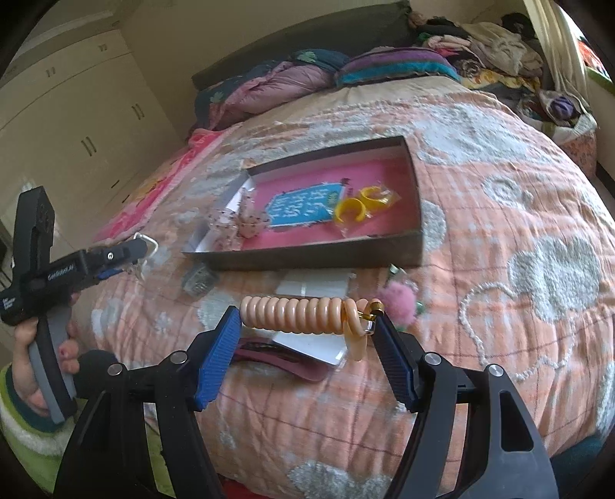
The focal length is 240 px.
- Say the depth of the white card @ (311,342). Use cm. Tell me briefly.
- About 18.3 cm from the camera.
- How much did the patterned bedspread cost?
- I can't tell the bedspread's price from the photo.
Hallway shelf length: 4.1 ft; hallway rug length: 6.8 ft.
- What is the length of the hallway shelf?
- 4.1 ft
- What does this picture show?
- A gripper with blue-tipped fingers holds a ridged, peach-coloured item above a patterned bed, where a dark-edged box and other small items lie, while another gripper is held at the left.
- Looking at this photo, what's the depth of the blue card @ (304,207) (cm)? Tell me briefly.
- Roughly 32.1 cm from the viewpoint.
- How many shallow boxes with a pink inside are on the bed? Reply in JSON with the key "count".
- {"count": 1}
